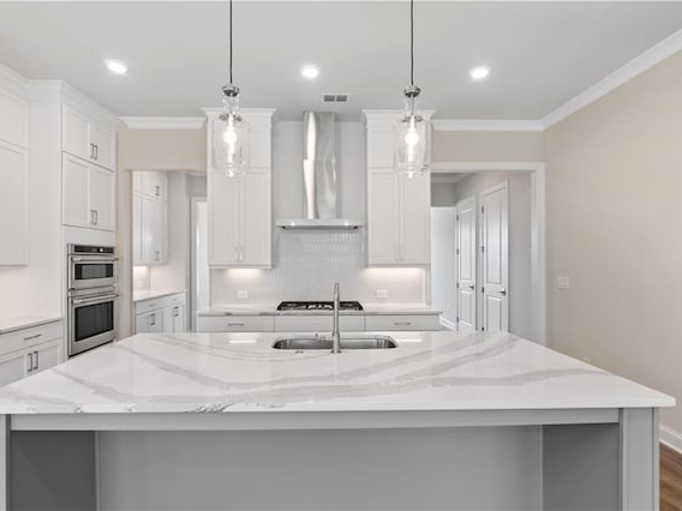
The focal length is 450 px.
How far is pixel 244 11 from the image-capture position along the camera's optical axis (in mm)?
2595

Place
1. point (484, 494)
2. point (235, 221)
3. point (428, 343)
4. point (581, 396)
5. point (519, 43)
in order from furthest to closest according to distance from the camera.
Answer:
point (235, 221)
point (519, 43)
point (428, 343)
point (484, 494)
point (581, 396)

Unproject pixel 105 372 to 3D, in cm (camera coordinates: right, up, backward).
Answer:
(-88, -44, -166)

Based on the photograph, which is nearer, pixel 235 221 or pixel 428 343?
pixel 428 343

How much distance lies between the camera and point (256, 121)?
4.24 m

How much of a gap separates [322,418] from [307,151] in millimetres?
3348

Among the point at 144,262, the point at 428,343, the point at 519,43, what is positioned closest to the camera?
the point at 428,343

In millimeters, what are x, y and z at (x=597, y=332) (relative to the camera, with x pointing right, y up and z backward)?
(2129, -644, -3799)

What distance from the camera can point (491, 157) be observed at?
4692mm

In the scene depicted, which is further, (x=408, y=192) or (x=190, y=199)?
(x=190, y=199)

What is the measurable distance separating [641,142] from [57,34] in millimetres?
4018

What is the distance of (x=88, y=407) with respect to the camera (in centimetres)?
132

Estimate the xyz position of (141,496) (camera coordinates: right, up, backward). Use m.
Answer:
(-0.78, -0.94, -1.74)

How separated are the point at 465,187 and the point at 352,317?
405 centimetres

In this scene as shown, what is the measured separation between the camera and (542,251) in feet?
15.3

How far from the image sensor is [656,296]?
3.12 meters

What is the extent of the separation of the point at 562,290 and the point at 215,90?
365cm

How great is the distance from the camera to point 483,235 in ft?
20.9

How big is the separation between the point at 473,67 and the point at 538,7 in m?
0.79

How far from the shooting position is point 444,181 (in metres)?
7.56

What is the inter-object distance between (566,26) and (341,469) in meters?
2.83

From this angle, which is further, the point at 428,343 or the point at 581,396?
the point at 428,343

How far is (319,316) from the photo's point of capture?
397 cm
